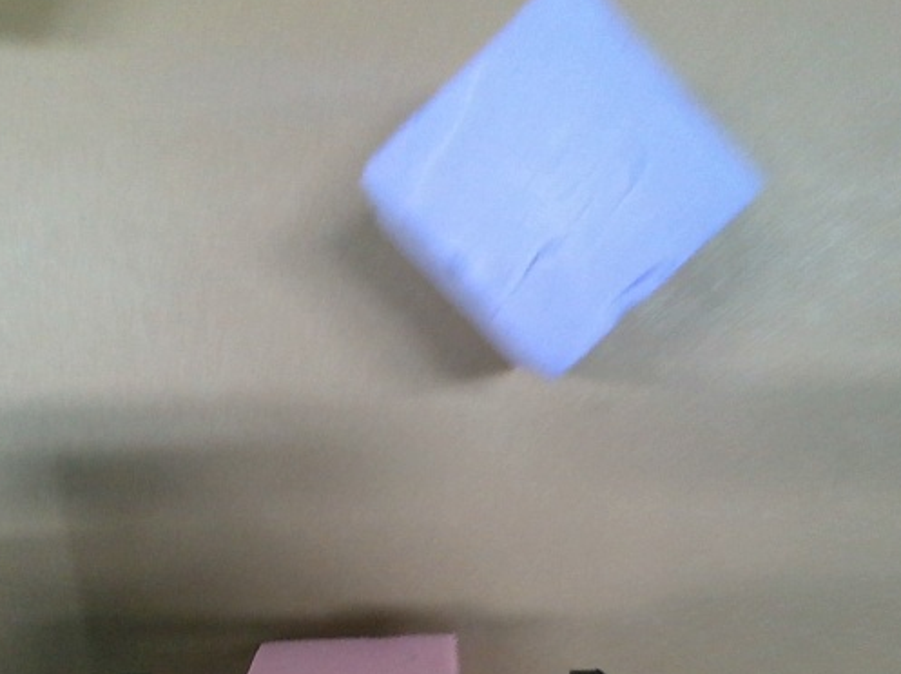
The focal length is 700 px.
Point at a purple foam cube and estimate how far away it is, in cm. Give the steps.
Position in the image: (561, 176)
Opposite edges: (439, 287), (670, 72)
Span in the image = √((670 - 439)² + (287 - 72)²) = 316 px
Actual span ≈ 6.3 cm
Depth = focal length · actual span / span in the image = 700 · 6.3 / 316 = 14.0 cm
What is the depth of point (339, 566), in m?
0.213
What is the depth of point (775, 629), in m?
0.211
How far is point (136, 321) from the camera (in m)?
0.209
